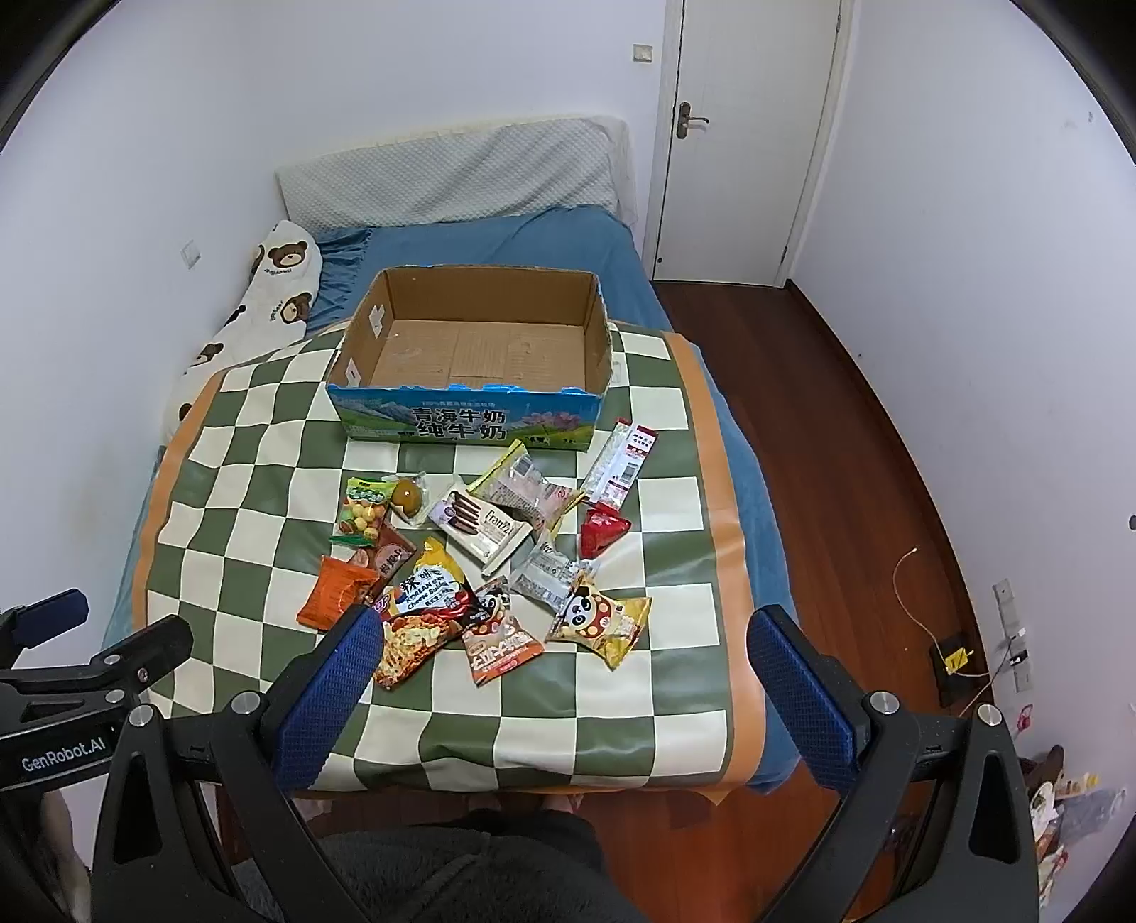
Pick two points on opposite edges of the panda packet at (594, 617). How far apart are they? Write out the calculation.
True size ≈ 8.1 cm
Endpoints: (565, 604), (638, 637)
Apparent size = sqrt((638 - 565)^2 + (637 - 604)^2) = 80 px
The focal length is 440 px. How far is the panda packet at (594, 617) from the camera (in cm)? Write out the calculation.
Depth = focal length * true size / apparent size = 440 * 8.1 / 80 = 44.5 cm
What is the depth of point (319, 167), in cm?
132.0
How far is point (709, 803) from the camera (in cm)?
86.6
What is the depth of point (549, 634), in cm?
43.6
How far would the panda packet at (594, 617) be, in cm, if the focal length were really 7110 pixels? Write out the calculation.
Depth = focal length * true size / apparent size = 7110 * 8.1 / 80 = 719.9 cm
